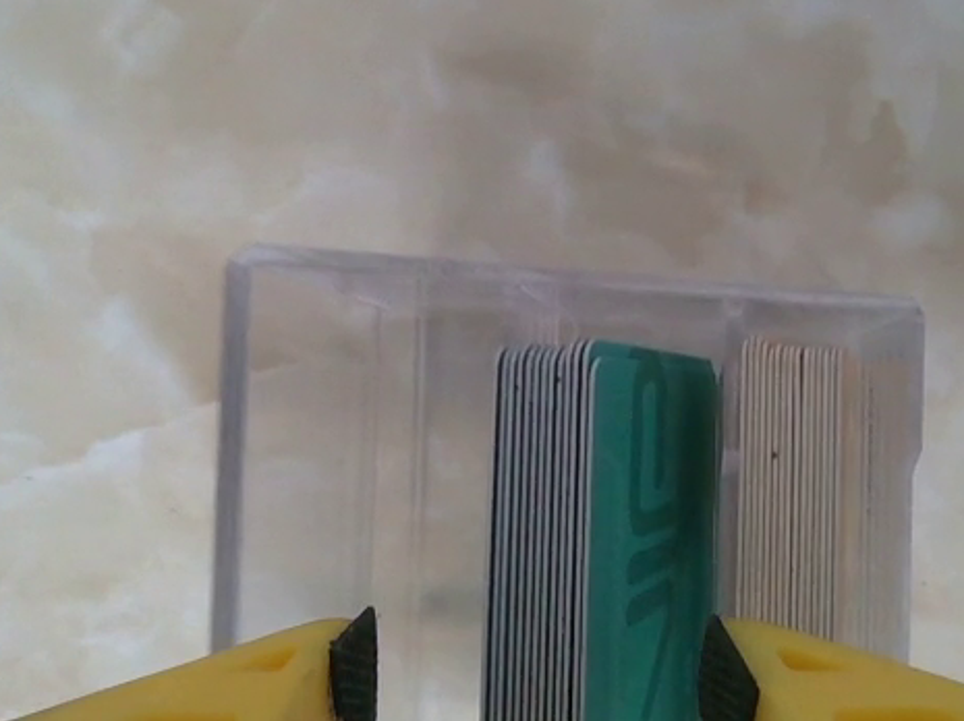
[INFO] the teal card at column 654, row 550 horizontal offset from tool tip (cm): right: 1.7
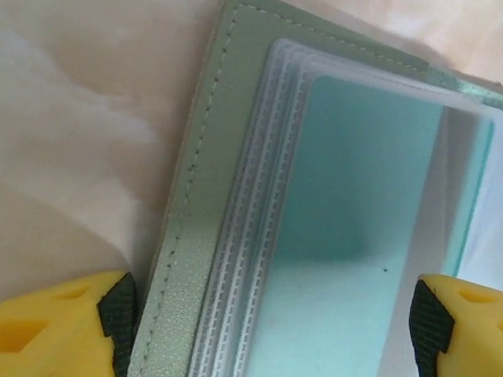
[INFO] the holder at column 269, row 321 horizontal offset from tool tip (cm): left: 0.1
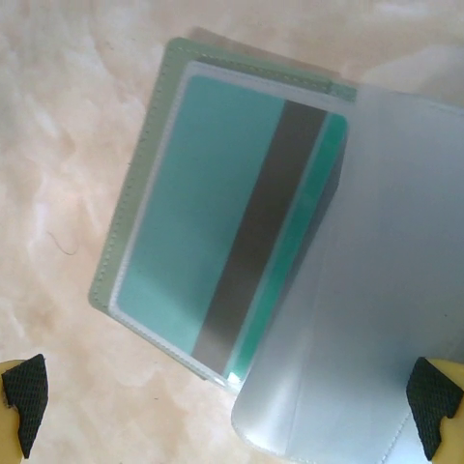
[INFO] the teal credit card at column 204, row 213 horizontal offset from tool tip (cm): left: 0.7
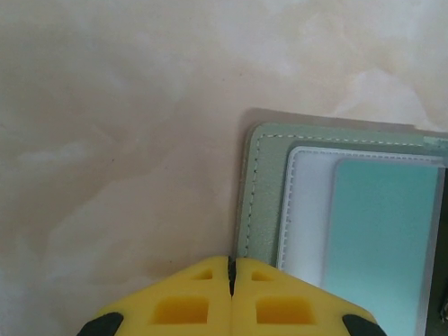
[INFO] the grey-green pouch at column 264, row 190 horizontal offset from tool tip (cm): right: 0.8
